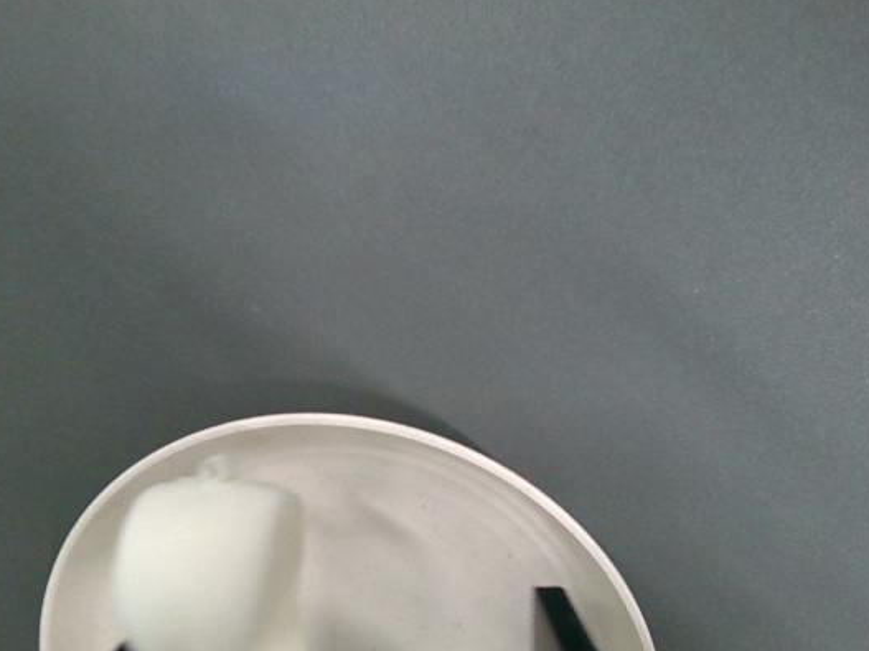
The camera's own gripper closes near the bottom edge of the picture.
- I want to touch the plate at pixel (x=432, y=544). How should I move, in my own frame? Answer in inches.
= right 0.7; up 0.4; forward 1.7
